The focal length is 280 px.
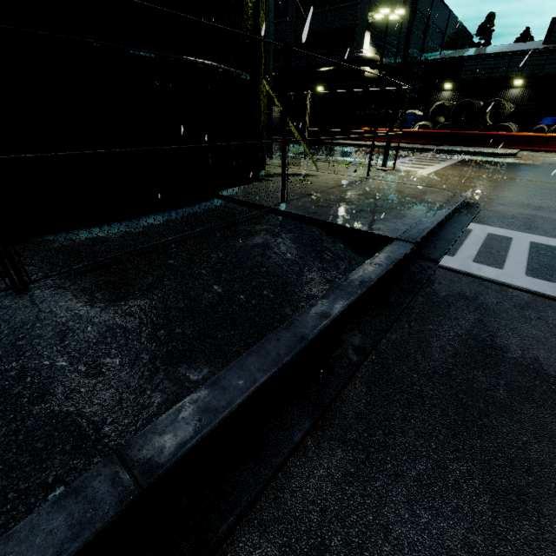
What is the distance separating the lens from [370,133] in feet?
91.4

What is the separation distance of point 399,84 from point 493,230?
818 centimetres

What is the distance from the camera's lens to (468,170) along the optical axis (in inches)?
530

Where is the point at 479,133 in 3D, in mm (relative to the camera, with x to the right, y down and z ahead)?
(16537, -11894, 22859)

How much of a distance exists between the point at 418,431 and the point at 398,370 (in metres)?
0.58

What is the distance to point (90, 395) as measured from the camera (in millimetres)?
2352

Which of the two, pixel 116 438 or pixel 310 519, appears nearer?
pixel 310 519

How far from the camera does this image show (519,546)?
1.51m

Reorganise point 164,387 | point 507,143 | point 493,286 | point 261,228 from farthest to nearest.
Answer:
point 507,143, point 261,228, point 493,286, point 164,387

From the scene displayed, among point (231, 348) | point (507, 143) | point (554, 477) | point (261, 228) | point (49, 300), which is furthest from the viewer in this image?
point (507, 143)

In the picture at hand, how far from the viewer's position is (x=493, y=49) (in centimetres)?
3023

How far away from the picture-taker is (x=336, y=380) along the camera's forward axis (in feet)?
7.78

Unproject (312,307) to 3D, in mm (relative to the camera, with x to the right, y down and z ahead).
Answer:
(361, 306, 2928)

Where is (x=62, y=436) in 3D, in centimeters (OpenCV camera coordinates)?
(-162, 119, 208)

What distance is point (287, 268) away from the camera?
444 centimetres

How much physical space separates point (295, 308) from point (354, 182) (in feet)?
22.4

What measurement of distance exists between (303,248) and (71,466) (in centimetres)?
402

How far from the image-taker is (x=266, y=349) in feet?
7.79

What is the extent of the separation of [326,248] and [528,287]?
118 inches

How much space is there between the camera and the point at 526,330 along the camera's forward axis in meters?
3.10

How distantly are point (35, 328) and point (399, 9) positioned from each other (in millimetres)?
32471

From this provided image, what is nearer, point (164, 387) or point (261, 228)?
point (164, 387)
